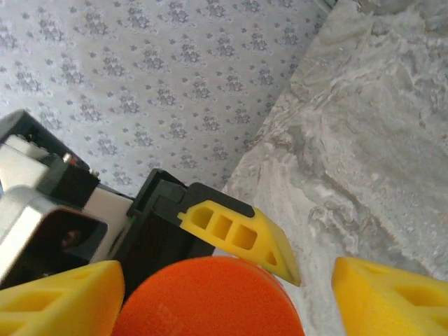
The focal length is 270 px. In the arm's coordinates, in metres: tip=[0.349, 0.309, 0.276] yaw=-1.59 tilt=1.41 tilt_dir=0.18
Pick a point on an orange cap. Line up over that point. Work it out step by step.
Orange cap: at (207, 295)
Going straight down, the gripper lands: right of the picture
Offset right in the picture ≈ 0.006 m, after correcting for the viewing angle (in raw pixels, the point is left of the landing spot)
Offset up in the picture ≈ -0.014 m
Picture right, in the arm's axes = (cos(yaw), sin(yaw)) = (cos(-1.59), sin(-1.59)) = (-0.019, -1.000)
Picture up, in the arm's axes = (-sin(yaw), cos(yaw)) = (1.000, -0.019)
Move = offset right × picture right + offset up × picture up = 0.006 × (-0.019, -1.000) + (-0.014) × (1.000, -0.019) = (-0.014, -0.006) m
New position = tip + move = (0.349, 0.309) + (-0.014, -0.006) = (0.335, 0.303) m
Distance to move = √((-0.014)² + (-0.006)²) = 0.015 m
Lined up before the move (within 0.02 m)? 0.015 < 0.02, so yes
